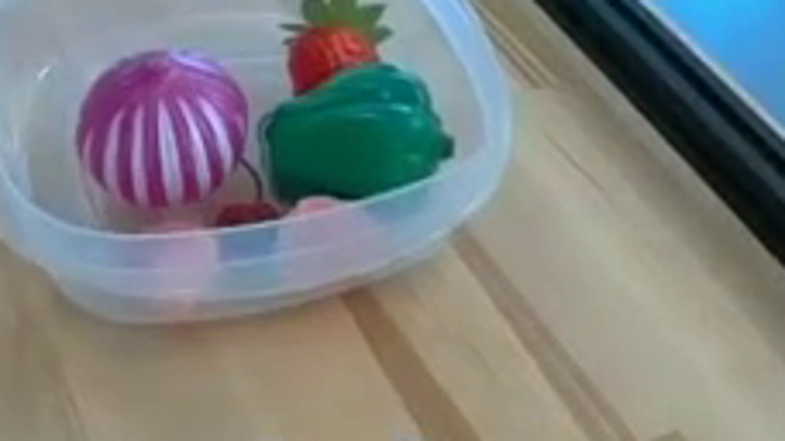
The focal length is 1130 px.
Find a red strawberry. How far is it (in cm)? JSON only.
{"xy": [332, 32], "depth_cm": 38.6}
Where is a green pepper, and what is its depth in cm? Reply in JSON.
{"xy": [352, 139], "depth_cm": 34.8}
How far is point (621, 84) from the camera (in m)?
0.418
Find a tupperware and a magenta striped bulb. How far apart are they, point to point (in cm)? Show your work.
Tupperware: pixel (232, 111), depth ≈ 36.0 cm
Magenta striped bulb: pixel (160, 125), depth ≈ 34.9 cm
Gap in the image plane ≈ 2.3 cm
Depth gap = 36.0 − 34.9 = 1.1 cm
Straight-line distance = √(gap in the image plane² + depth gap²) = √(2.3² + 1.1²) = 2.5 cm
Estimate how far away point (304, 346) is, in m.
0.347
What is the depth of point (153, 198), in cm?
35.3
